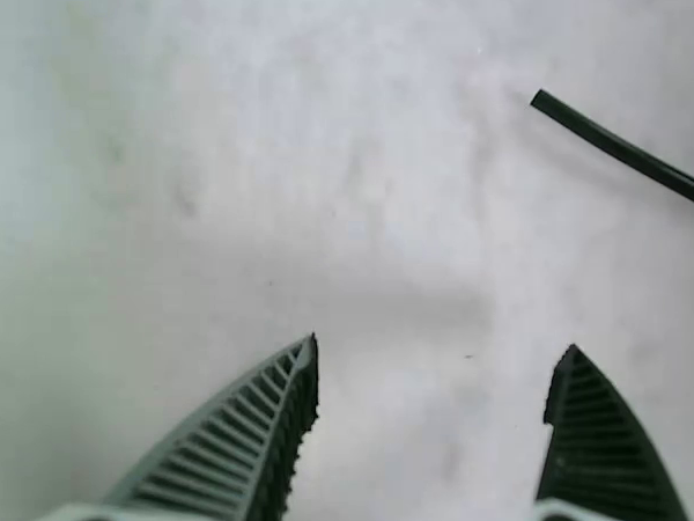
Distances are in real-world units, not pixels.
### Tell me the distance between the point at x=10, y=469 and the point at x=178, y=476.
approximately 10.7 cm

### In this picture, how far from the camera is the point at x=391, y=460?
approximately 14.2 cm

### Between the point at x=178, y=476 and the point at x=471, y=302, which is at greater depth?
the point at x=471, y=302

